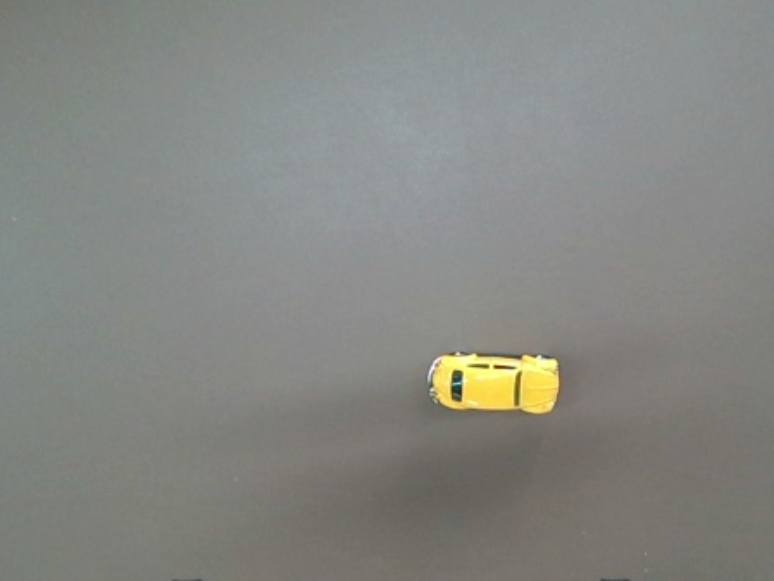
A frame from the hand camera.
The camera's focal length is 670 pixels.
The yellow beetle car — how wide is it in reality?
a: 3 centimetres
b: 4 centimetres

b

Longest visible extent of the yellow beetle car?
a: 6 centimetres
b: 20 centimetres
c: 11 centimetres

c

